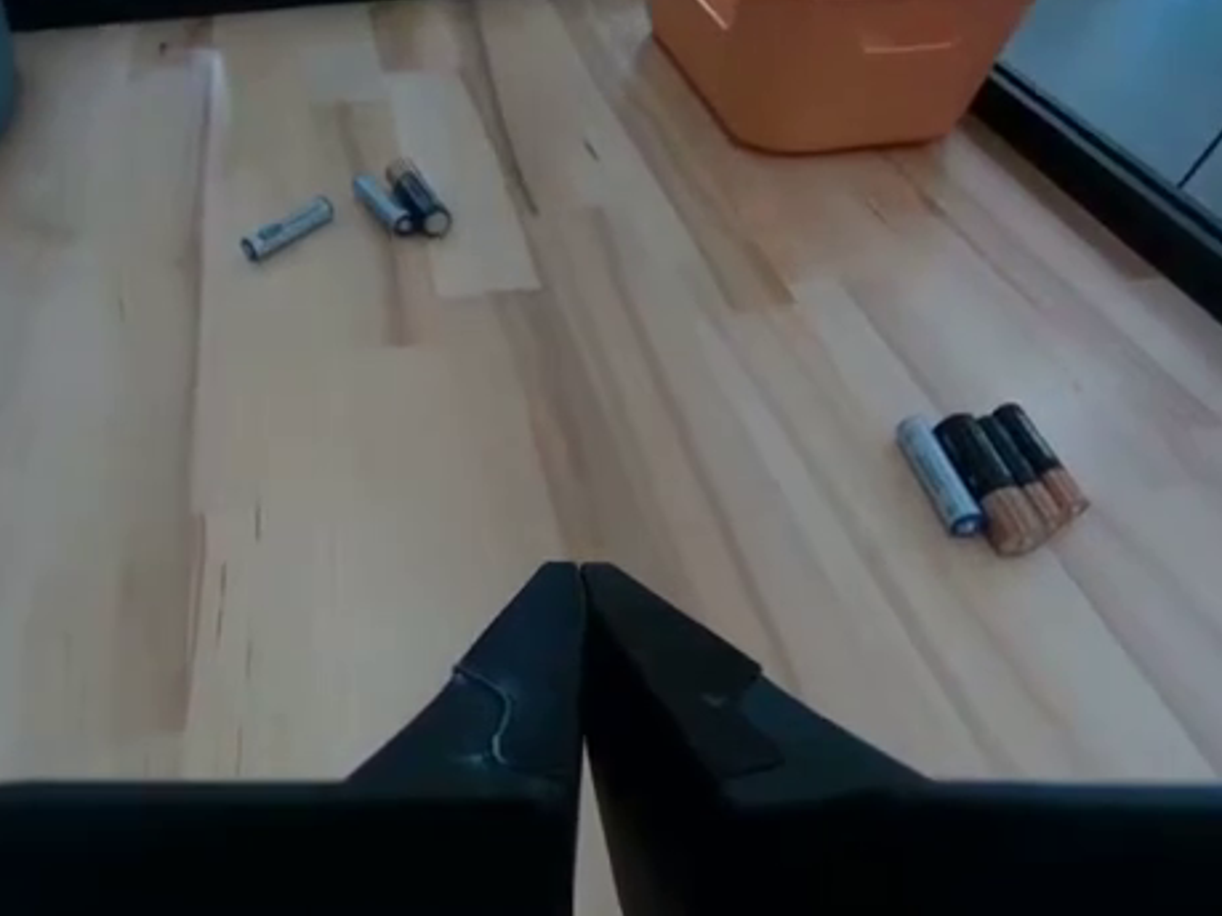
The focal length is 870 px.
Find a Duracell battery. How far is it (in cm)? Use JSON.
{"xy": [1018, 531], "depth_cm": 25.2}
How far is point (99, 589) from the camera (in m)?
0.252
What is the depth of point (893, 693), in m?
0.229
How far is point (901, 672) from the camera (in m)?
0.232
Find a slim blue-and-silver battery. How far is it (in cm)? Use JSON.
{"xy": [935, 469], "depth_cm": 26.9}
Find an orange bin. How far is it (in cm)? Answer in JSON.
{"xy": [834, 59], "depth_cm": 36.8}
